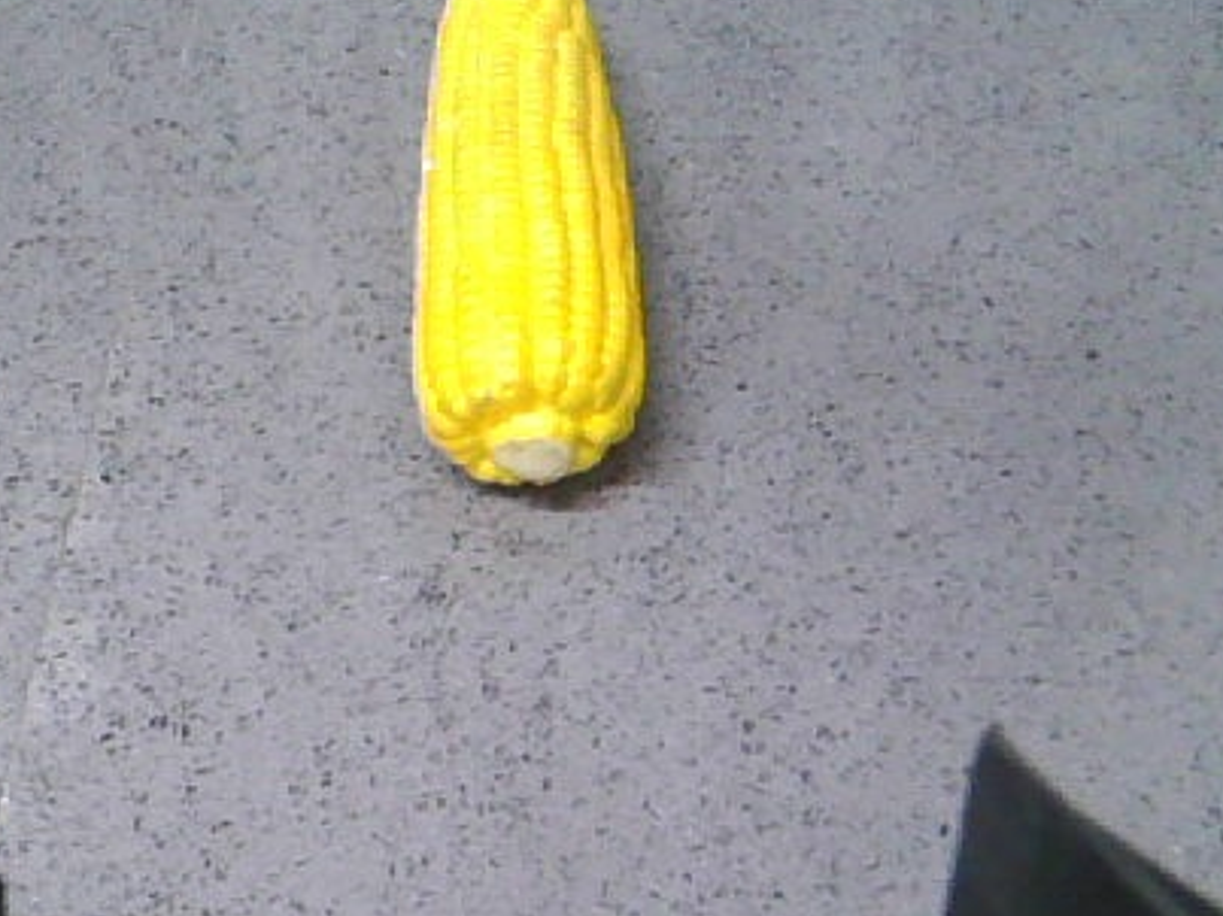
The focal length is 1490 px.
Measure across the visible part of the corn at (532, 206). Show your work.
Real size ≈ 4.8 cm
Edge pixels: (420, 206), (629, 206)
Size in the image = 629 − 420 = 209 px
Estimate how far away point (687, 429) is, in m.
0.349
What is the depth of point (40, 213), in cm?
40.0
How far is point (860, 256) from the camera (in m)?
0.379
